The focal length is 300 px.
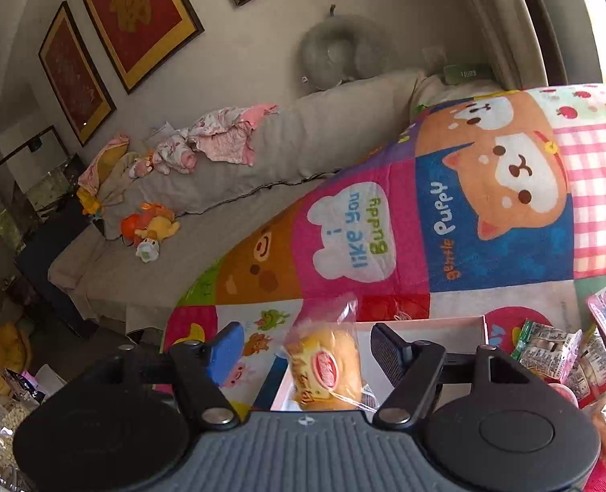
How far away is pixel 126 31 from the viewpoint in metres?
1.140

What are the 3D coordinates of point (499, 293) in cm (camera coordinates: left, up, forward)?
(-24.1, -5.6, 30.9)

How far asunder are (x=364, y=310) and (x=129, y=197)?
1.759 m

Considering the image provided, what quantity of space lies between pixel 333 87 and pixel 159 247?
1.008 metres

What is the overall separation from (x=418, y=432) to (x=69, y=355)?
264.0 cm

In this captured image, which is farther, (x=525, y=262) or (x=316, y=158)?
(x=316, y=158)

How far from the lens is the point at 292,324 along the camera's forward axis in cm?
43.8

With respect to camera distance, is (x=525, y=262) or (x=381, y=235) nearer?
(x=525, y=262)

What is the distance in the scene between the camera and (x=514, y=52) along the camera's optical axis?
0.434m

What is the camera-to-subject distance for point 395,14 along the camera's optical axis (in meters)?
0.795

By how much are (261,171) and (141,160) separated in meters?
0.971

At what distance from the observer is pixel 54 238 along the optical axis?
1.678 m

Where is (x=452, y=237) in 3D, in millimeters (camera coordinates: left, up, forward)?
(-180, 12, 331)

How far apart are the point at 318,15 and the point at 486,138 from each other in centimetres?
95.9

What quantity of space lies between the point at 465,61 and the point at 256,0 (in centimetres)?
85.9

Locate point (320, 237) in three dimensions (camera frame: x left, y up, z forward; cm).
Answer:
(-2.4, 1.2, 43.2)

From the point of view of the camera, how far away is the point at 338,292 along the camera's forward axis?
1.427 feet

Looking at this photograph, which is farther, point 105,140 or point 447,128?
point 105,140

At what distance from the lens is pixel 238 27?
3.370 ft

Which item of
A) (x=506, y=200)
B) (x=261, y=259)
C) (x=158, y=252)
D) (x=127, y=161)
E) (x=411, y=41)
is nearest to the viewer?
(x=506, y=200)

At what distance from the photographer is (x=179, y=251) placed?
44.36 inches

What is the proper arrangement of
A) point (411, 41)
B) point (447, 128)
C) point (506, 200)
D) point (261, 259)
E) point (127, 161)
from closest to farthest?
1. point (506, 200)
2. point (447, 128)
3. point (261, 259)
4. point (411, 41)
5. point (127, 161)

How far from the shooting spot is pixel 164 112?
56.41 inches
